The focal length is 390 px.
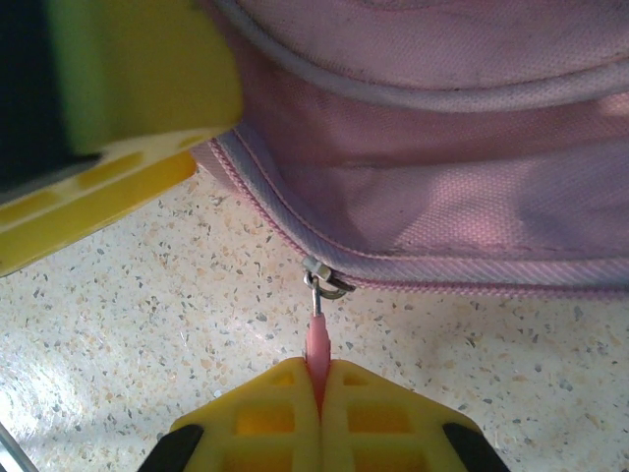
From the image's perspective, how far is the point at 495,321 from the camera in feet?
0.412

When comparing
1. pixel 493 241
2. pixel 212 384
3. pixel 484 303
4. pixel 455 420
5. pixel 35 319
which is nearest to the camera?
pixel 455 420

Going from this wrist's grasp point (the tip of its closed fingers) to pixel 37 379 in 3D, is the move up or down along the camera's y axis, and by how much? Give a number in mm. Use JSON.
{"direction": "down", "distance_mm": 35}

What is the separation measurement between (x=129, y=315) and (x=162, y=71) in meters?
0.153

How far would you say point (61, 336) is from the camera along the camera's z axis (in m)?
0.188

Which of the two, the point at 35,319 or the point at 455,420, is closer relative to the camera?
the point at 455,420

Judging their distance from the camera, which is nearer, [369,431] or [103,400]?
[369,431]

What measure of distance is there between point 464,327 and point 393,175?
0.057 meters

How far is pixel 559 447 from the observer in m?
0.117

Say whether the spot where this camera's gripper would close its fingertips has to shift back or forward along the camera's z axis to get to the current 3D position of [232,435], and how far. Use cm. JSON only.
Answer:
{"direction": "back", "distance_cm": 3.1}

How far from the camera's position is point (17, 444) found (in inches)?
7.60

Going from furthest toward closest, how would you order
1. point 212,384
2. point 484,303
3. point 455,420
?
point 212,384
point 484,303
point 455,420

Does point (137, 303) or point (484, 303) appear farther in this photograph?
point (137, 303)

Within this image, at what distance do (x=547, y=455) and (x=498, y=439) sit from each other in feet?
0.047

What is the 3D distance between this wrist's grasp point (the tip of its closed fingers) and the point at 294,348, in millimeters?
56

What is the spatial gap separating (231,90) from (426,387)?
113mm

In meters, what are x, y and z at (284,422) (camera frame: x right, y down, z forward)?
(-0.006, 0.034, 0.072)

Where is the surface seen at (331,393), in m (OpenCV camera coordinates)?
(0.003, 0.029, 0.073)

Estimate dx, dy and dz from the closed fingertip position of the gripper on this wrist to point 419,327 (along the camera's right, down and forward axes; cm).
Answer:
(3.4, -0.4, 4.0)

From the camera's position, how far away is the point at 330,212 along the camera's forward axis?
118 mm

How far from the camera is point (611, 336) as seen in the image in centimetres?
11.5

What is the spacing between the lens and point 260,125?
129mm

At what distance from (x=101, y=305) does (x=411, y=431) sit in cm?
16.6

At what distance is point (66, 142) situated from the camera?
0.038 metres

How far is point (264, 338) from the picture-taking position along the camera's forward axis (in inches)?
5.99

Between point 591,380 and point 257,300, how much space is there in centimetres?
11.6

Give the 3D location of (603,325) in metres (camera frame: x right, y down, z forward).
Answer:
(0.088, 0.026, 0.116)
